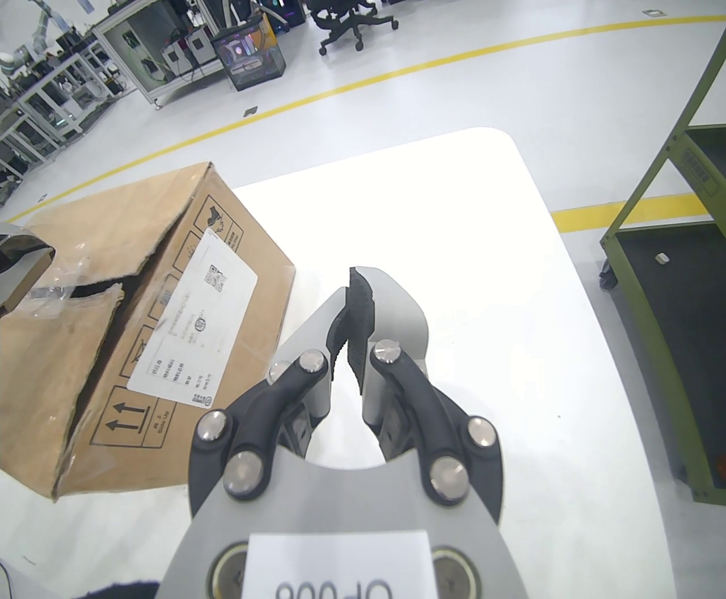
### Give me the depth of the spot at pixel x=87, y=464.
14.1 cm

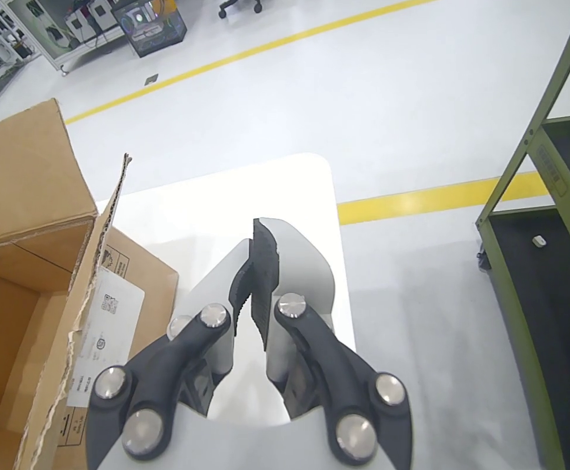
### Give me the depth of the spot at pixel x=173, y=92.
194.7 cm

